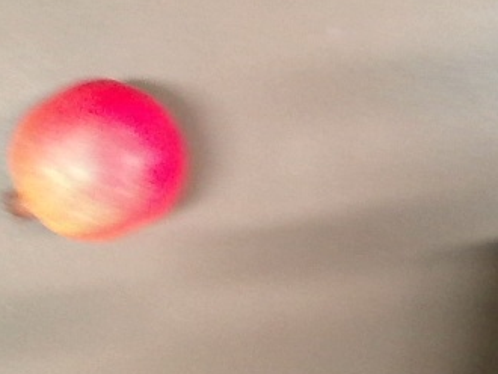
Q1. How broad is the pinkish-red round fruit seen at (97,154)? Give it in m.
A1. 0.077 meters

